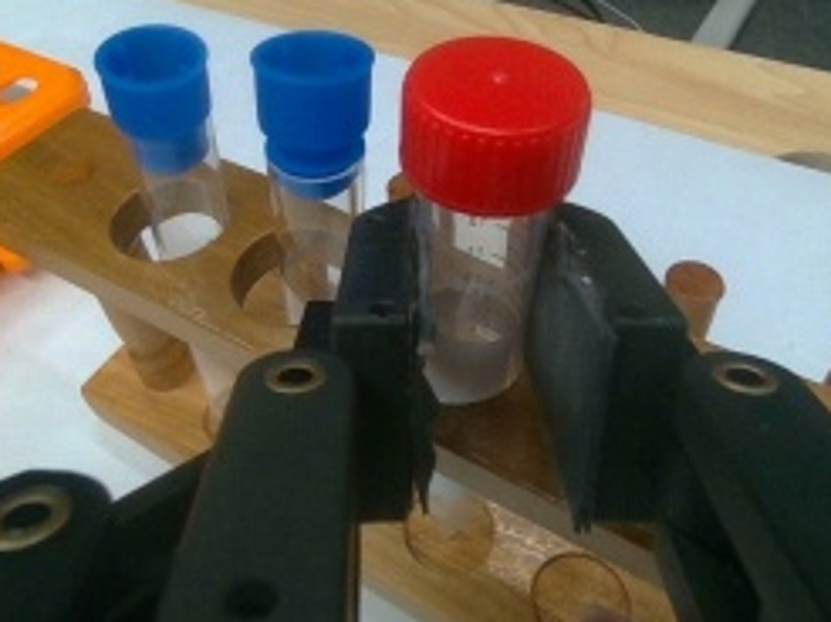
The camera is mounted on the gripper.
Estimate the actual length of the blue cap seen at (150, 59). In cm, please. 2.2
how wide the blue cap seen at (150, 59) is (cm)? 1.4
